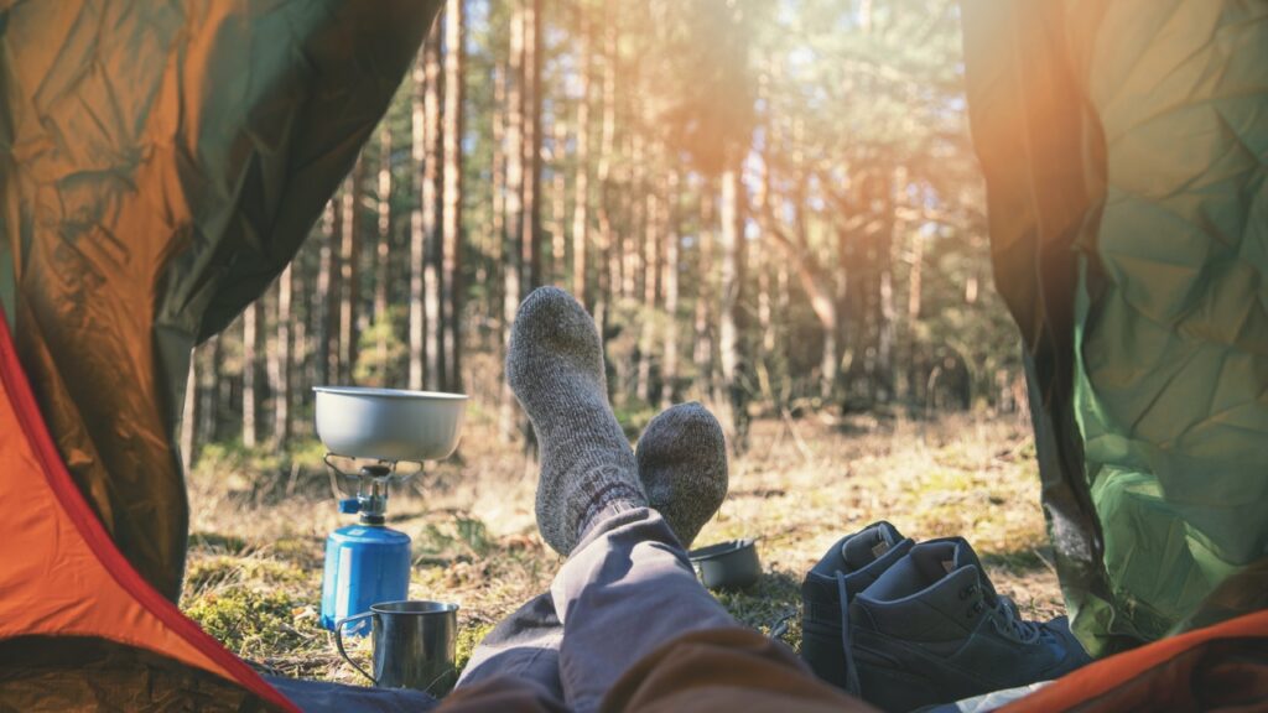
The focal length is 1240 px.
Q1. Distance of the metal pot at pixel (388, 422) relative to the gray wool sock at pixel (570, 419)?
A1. 29.4 cm

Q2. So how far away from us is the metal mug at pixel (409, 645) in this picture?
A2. 119.3 cm

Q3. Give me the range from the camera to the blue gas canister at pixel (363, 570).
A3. 151.1 cm

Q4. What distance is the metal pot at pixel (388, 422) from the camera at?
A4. 151.6 cm

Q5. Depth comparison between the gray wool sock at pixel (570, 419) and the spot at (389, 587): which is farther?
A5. the spot at (389, 587)

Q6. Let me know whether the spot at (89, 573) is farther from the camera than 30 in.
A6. yes

